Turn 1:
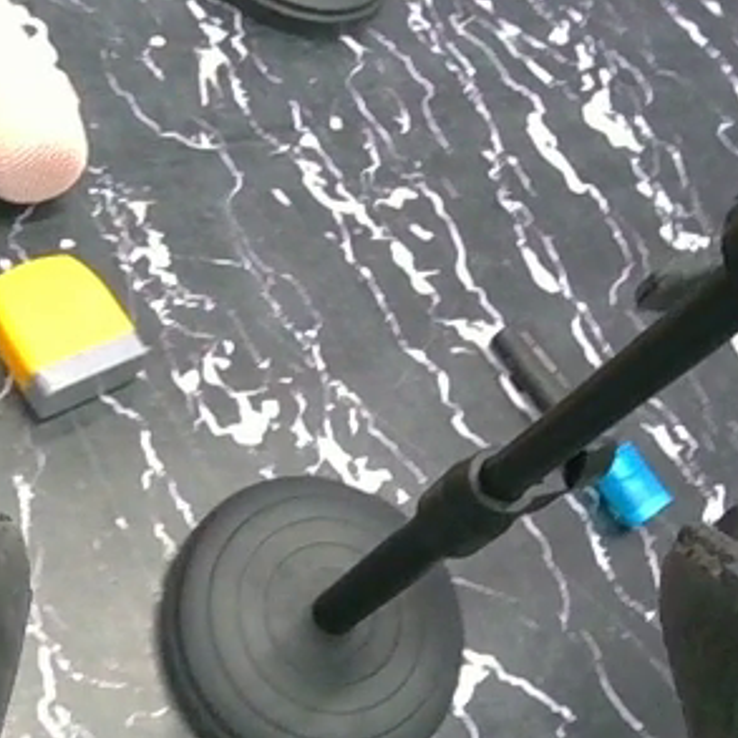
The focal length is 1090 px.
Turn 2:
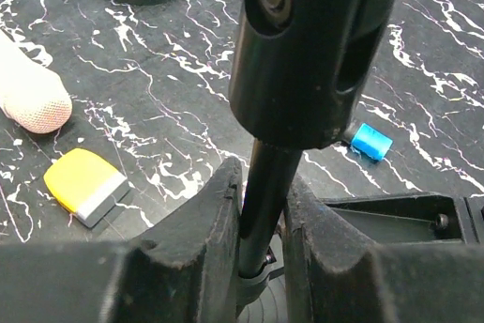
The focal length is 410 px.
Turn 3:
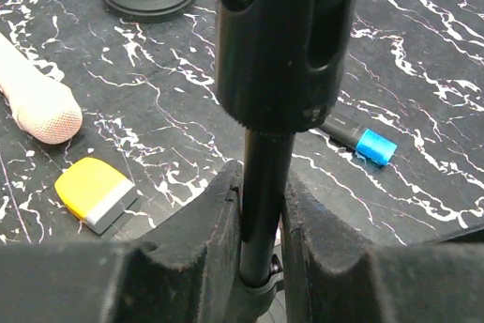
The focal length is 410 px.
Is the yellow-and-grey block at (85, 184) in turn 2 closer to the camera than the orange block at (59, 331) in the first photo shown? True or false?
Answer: True
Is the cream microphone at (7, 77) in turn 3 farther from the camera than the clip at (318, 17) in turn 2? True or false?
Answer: True
